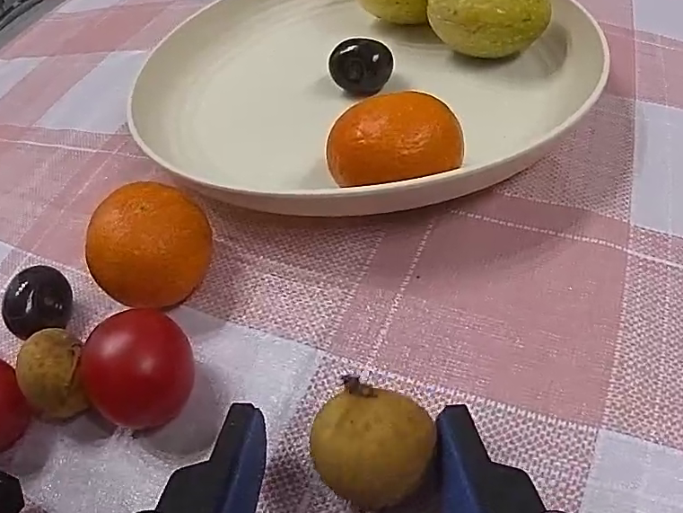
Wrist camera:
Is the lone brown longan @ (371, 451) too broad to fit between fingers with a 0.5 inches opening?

Yes.

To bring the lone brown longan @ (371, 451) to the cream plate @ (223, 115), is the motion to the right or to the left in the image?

left

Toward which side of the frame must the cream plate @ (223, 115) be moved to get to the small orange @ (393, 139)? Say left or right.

right

